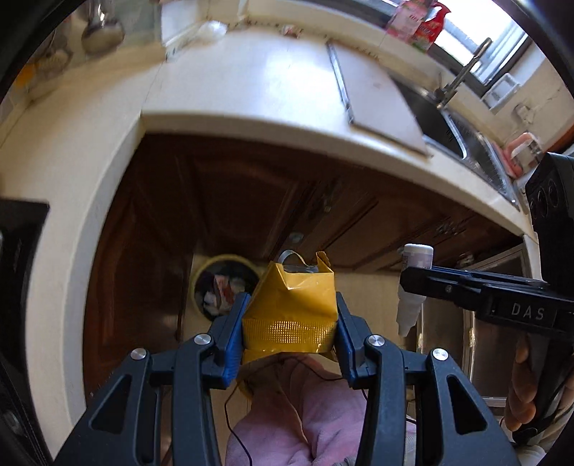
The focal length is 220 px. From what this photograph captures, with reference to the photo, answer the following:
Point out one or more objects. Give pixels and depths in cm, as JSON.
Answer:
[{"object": "cream tabletop", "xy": [258, 82], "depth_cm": 28.2}, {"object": "yellow-rimmed trash bin", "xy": [224, 285], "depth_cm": 79.7}, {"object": "crumpled yellow wrapper", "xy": [291, 308], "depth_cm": 9.1}]

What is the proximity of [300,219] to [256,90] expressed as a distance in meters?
0.305

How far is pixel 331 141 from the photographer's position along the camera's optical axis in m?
0.281

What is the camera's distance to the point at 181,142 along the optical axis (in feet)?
0.963

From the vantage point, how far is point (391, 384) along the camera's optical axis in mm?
50

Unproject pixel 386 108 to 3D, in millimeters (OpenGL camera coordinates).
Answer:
(188, 252, -328)

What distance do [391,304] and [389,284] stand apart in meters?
0.104

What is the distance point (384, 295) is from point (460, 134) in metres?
0.832

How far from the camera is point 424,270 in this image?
122 mm

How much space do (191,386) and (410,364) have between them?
0.073 m

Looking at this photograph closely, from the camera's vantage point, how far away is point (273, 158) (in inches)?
13.00

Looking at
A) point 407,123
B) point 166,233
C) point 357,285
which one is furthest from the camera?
point 357,285

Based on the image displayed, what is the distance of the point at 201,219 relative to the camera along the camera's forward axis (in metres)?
0.568

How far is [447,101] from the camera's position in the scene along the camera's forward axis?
491 mm

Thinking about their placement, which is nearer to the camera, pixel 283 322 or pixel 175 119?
pixel 283 322

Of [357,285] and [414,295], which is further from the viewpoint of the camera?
[357,285]

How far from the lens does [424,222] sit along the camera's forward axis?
488mm

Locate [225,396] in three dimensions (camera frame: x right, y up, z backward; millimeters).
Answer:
(-244, -625, -724)
